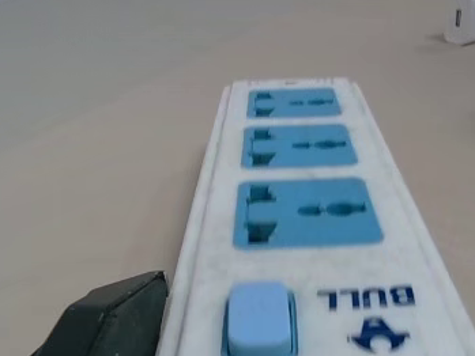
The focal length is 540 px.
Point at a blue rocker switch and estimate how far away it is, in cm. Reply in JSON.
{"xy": [260, 307], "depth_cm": 9.5}
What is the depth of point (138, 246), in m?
0.18
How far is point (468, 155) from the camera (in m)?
0.23
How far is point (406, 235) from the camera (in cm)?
12.1
